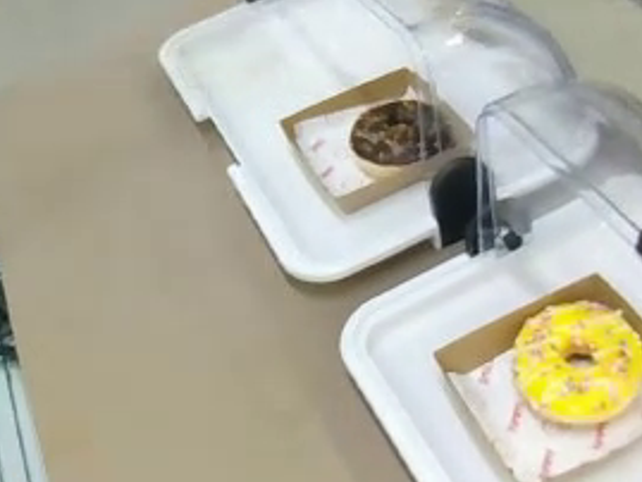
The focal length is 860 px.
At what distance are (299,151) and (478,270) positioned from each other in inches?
9.05

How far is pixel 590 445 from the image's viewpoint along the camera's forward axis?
0.555 meters

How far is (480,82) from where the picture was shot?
2.002 feet

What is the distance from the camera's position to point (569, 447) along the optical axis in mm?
560

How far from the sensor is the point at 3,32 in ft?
10.040

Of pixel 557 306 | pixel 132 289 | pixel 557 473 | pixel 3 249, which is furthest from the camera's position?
pixel 3 249

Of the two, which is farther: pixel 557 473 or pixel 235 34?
pixel 235 34

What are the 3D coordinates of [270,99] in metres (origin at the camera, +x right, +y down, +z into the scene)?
(-0.050, -0.148, 0.899)

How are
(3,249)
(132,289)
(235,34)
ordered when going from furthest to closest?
(235,34)
(3,249)
(132,289)

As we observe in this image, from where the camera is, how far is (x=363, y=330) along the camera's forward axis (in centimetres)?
64.4

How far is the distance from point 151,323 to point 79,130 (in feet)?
1.081

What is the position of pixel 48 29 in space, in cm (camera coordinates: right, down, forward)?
(-96.6, -77.6, 296.8)

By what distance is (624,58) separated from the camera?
2214 mm

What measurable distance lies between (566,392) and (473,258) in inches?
5.72

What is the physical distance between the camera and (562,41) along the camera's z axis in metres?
2.301

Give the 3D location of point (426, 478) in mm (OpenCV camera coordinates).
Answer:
(71, 153, 550)

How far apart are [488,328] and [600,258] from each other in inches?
4.94

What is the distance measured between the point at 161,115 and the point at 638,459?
622 mm

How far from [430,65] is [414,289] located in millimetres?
169

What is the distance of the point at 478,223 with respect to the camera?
2.095 ft

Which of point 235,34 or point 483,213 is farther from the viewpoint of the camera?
point 235,34

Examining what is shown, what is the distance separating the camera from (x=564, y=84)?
0.591 metres
